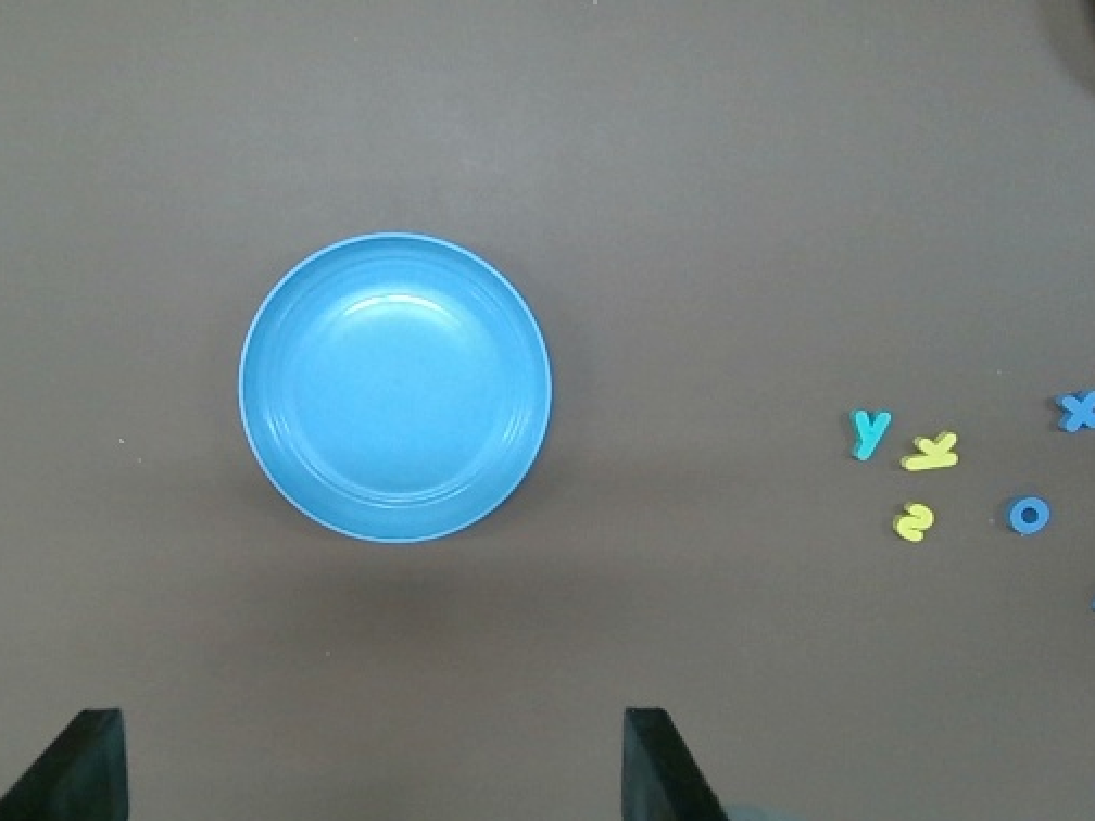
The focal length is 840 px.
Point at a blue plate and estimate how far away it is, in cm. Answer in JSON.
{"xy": [392, 361], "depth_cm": 54.6}
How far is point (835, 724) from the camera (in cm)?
58.1
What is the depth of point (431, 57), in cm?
52.4
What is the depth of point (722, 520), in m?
0.562
